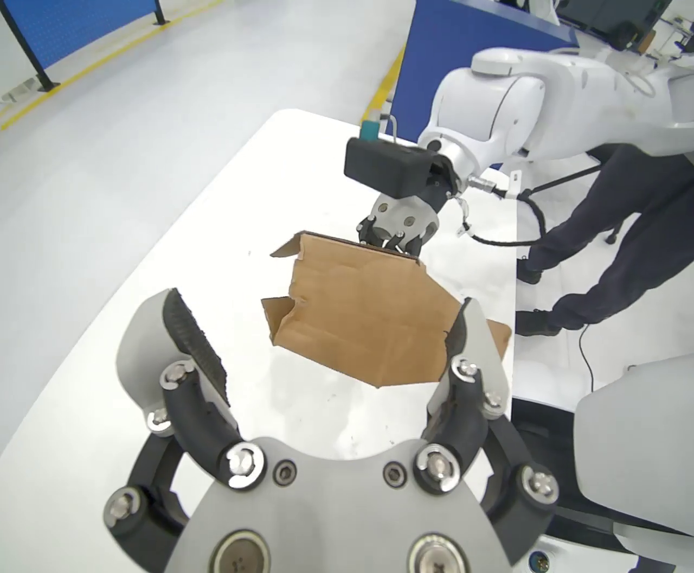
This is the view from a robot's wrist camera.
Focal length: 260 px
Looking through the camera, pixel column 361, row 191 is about 521 millimeters away.
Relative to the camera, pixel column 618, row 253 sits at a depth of 789 millimeters.
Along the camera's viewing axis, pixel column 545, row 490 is 63 millimeters out.
